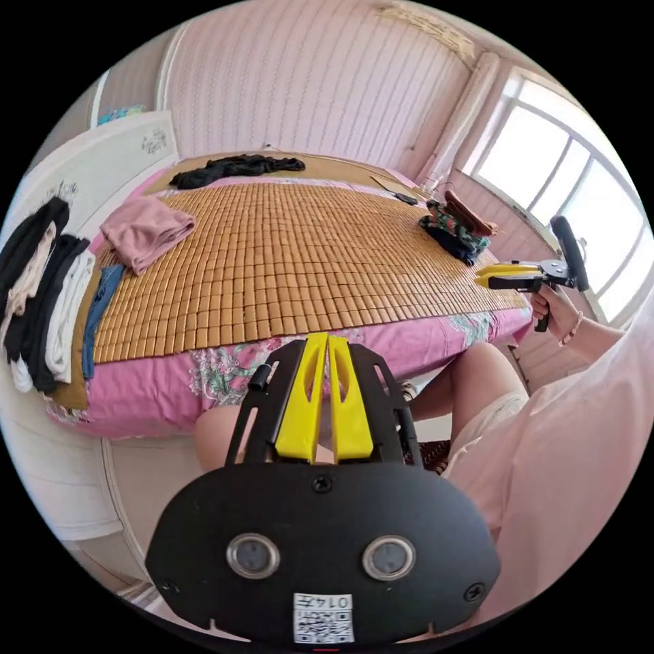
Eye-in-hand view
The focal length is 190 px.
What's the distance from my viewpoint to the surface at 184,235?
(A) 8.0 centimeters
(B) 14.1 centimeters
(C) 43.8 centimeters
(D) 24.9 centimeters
(C)
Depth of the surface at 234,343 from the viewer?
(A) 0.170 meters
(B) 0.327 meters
(B)
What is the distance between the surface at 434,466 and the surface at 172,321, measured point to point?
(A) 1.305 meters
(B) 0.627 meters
(B)
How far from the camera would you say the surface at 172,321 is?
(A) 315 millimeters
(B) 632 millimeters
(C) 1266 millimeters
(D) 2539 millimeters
(A)
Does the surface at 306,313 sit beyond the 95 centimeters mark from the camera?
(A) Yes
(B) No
(B)
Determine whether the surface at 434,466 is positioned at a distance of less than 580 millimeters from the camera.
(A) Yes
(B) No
(A)
